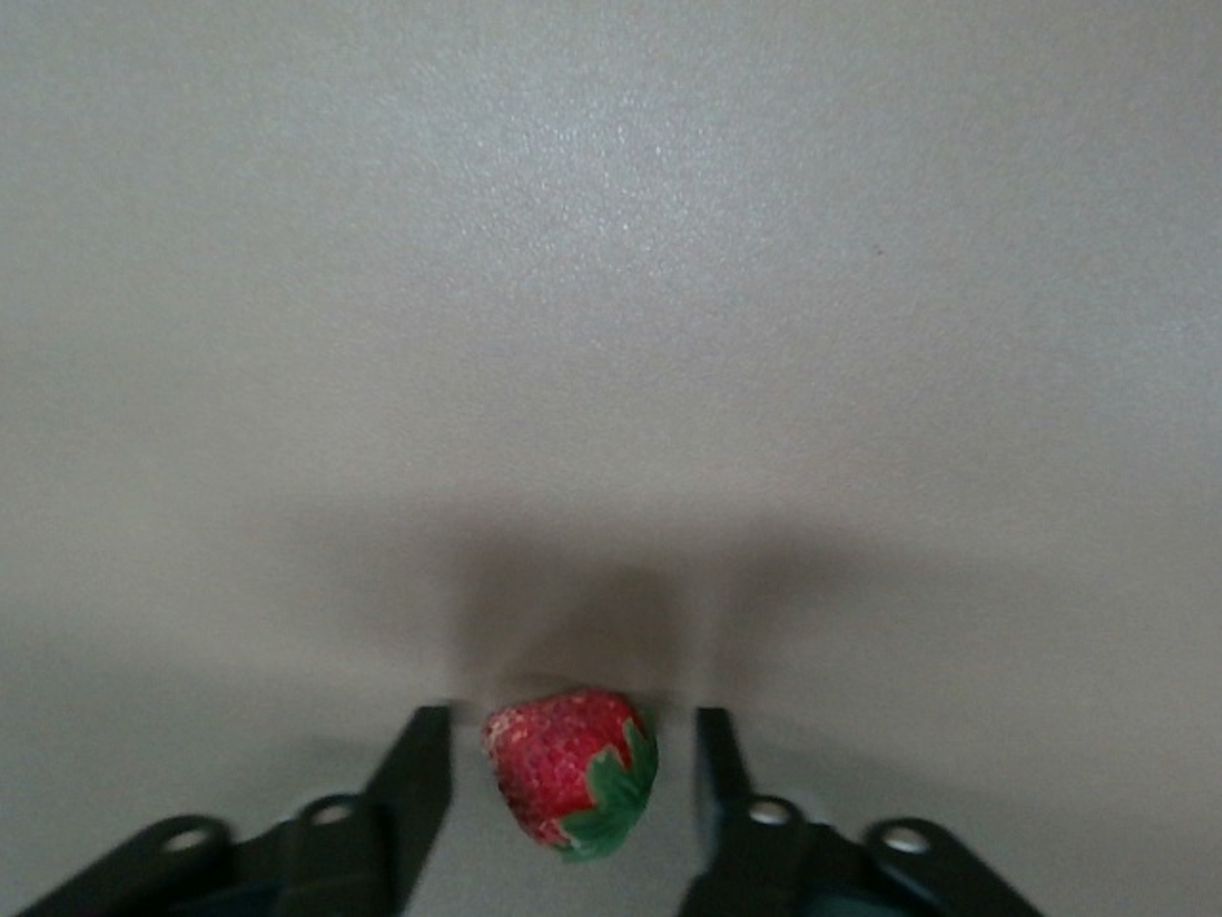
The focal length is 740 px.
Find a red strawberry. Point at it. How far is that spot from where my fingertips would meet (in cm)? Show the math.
Where the fingertips would meet: at (570, 746), depth ≈ 16.4 cm
Red strawberry: at (575, 753), depth ≈ 13.9 cm
Forward = object depth - fingertip depth = 13.9 - 16.4 = -2.5 cm
Right of the fingertips ≈ 0.3 cm
Down from the fingertips ≈ -0.8 cm
Straight-line distance = √(forward² + right² + down²) = √((-2.5)² + 0.3² + (-0.8)²) = 2.6 cm
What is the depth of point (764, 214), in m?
0.15
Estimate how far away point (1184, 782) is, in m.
0.16
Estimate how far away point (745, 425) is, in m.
0.15
